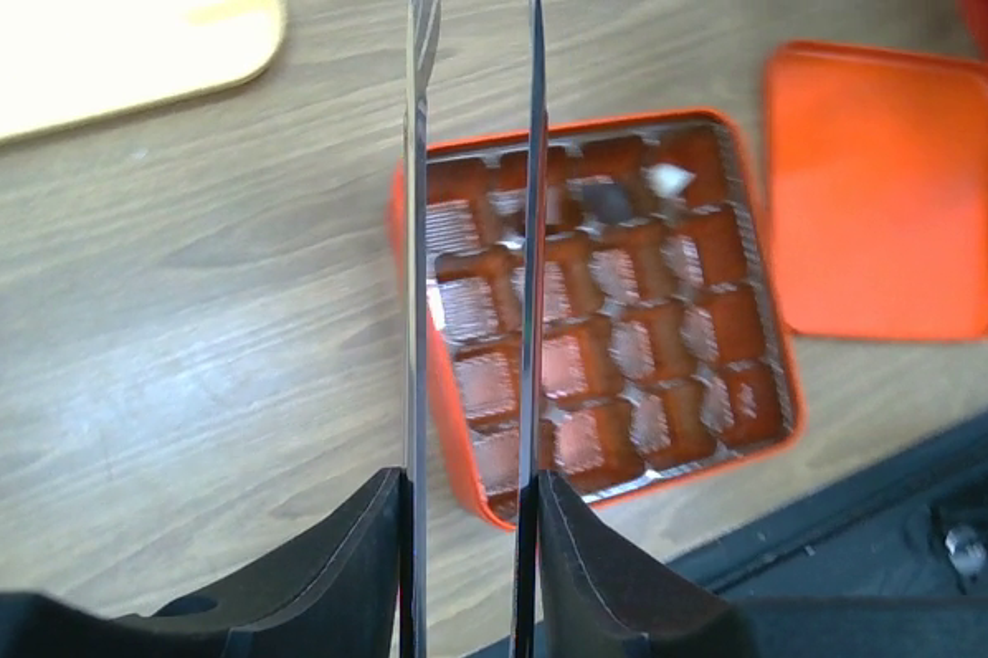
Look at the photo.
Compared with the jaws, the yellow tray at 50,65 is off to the left.
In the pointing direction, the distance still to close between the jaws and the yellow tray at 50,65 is 238 mm.
